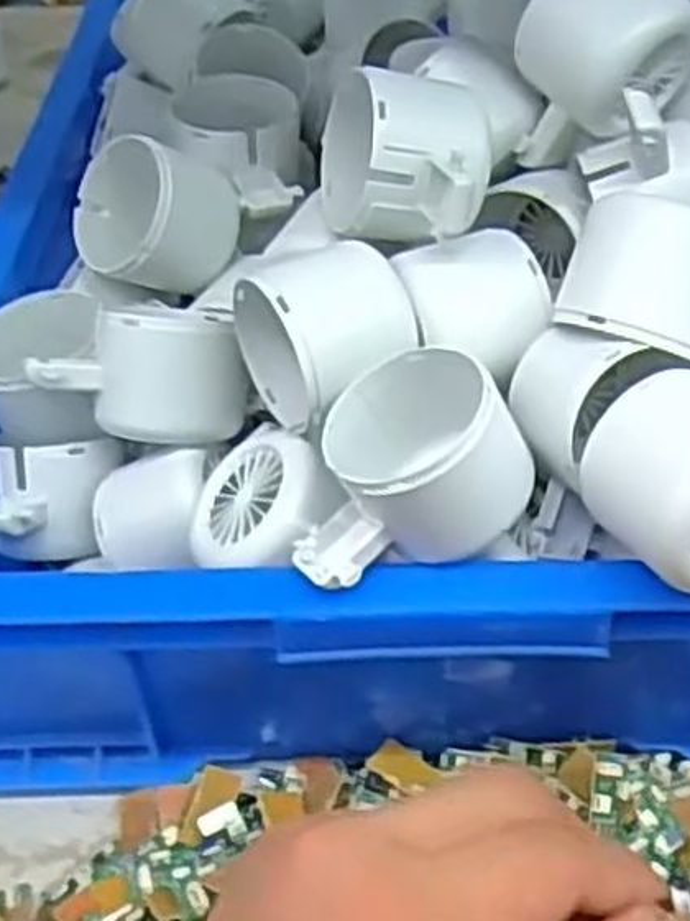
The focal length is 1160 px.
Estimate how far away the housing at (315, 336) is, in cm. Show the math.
Opposite edges: (246, 367), (405, 288)
True span ≈ 6.2 cm
Span in pixels = √((405 - 246)² + (367 - 288)²) = 178 px
Depth = focal length × true span / span in pixels = 1160 × 6.2 / 178 = 40.4 cm
